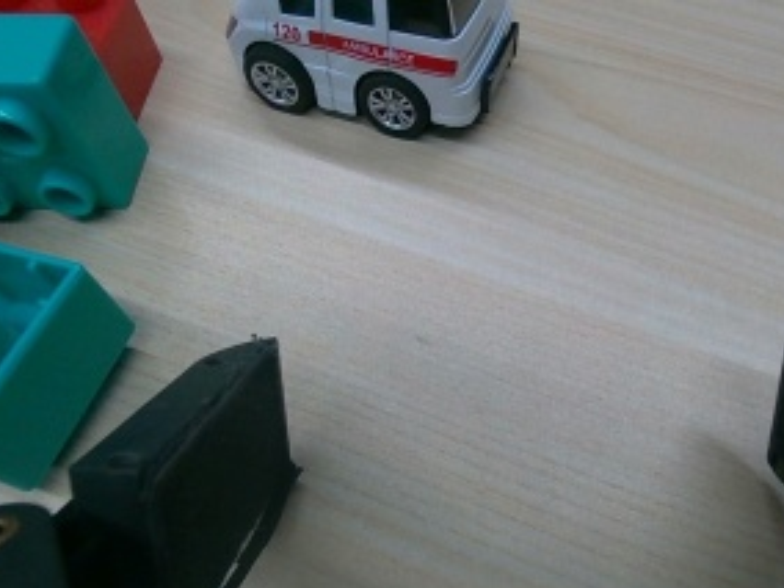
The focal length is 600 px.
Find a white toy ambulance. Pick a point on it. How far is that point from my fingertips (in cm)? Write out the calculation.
Where the fingertips would meet: at (523, 365), depth ≈ 11.2 cm
White toy ambulance: at (393, 62), depth ≈ 12.5 cm
Ahead = object depth - fingertip depth = 12.5 - 11.2 = 1.3 cm
Right of the fingertips ≈ -2.6 cm
Down from the fingertips ≈ -6.3 cm
Total distance = √(ahead² + right² + down²) = √(1.3² + (-2.6)² + (-6.3)²) = 6.9 cm
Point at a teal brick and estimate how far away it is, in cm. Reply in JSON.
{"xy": [12, 329], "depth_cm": 9.4}
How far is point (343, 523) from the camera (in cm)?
9.7
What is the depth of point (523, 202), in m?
0.132
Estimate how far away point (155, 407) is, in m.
0.067
